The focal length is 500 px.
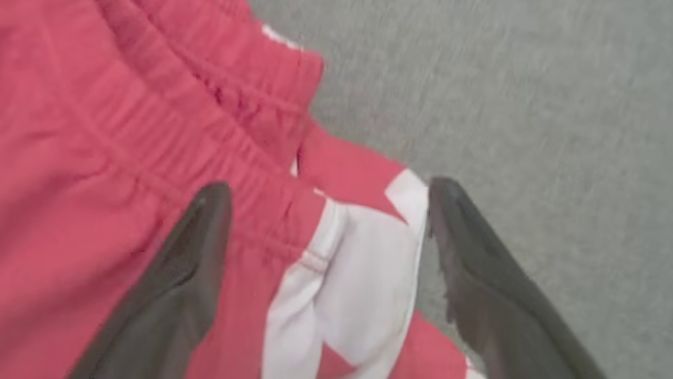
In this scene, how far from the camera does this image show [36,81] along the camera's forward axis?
0.374ft

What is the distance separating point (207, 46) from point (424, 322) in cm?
9.4

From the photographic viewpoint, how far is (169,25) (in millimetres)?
130

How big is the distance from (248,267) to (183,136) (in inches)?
1.36

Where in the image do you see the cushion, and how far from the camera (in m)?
[643,67], 0.163 m

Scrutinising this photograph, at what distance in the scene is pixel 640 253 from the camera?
0.495ft

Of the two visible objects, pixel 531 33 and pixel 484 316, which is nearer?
pixel 484 316

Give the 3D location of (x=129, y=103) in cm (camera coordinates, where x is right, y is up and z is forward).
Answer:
(-4.9, 2.0, 11.6)

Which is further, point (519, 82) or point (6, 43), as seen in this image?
point (519, 82)

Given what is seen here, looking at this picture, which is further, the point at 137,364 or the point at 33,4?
the point at 33,4

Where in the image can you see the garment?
(9, 170)

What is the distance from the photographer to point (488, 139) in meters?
0.153

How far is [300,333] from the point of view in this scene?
11.7cm

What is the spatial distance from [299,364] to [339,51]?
0.093 metres

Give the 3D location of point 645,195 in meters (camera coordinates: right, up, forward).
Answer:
(0.095, -0.002, 0.154)

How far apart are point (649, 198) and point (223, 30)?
137mm

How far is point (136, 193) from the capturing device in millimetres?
115

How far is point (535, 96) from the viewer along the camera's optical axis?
0.516ft

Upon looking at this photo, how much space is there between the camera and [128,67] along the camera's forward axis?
0.117 metres
